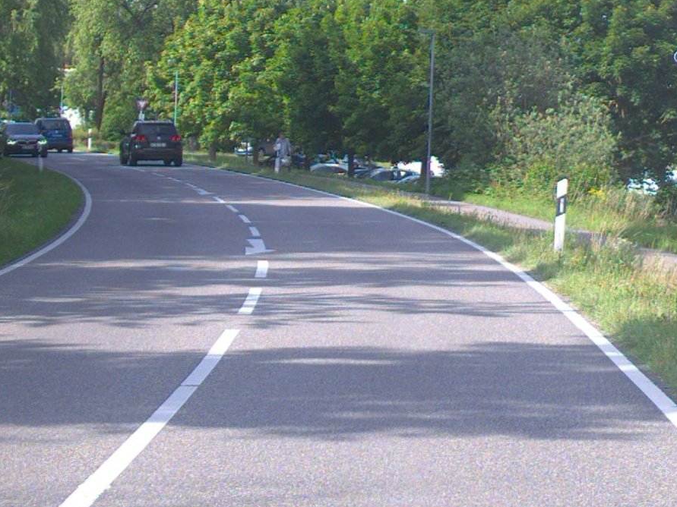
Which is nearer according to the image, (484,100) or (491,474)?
(491,474)

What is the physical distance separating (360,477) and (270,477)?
462 mm

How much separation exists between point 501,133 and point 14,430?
6095 cm

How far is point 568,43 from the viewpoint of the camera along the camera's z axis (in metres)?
77.4

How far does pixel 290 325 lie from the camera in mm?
23410

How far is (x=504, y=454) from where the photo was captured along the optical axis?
13.6 metres

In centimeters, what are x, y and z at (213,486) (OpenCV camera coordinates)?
(-59, 109, 1234)

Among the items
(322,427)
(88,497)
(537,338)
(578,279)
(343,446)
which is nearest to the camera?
(88,497)

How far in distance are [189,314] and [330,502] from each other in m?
13.0

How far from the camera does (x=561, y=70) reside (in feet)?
248

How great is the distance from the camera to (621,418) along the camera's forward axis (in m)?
15.5

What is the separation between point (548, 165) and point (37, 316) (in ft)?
153

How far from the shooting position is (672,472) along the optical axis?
12.9 metres

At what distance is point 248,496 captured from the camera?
12.0 meters

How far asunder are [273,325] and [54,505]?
12.0 metres

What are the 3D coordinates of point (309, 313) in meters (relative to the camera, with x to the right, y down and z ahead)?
(-0.28, 0.57, 24.95)

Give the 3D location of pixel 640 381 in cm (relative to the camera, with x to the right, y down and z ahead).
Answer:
(210, 88, 1804)

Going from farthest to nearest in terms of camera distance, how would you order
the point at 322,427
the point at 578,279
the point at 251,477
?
the point at 578,279, the point at 322,427, the point at 251,477

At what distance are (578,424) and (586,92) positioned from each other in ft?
197

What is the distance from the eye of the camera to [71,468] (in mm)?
12843

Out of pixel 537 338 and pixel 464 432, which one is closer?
pixel 464 432

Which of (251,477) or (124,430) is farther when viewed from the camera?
(124,430)

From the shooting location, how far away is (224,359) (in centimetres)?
1957
